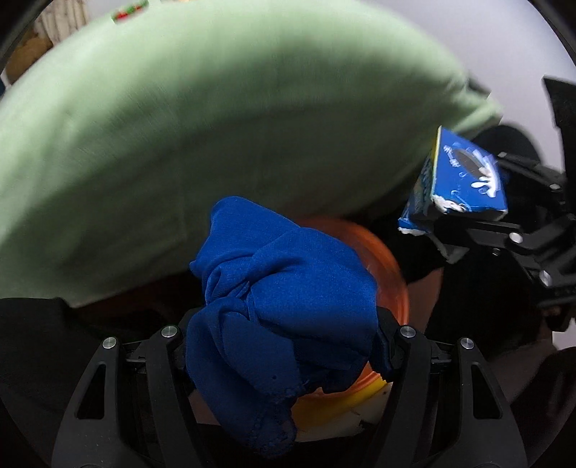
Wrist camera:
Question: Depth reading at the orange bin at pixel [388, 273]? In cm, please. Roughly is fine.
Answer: 29

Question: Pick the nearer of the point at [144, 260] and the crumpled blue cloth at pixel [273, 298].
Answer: crumpled blue cloth at pixel [273, 298]

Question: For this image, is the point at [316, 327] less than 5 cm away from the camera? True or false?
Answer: False

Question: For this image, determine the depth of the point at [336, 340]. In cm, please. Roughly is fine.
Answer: 7

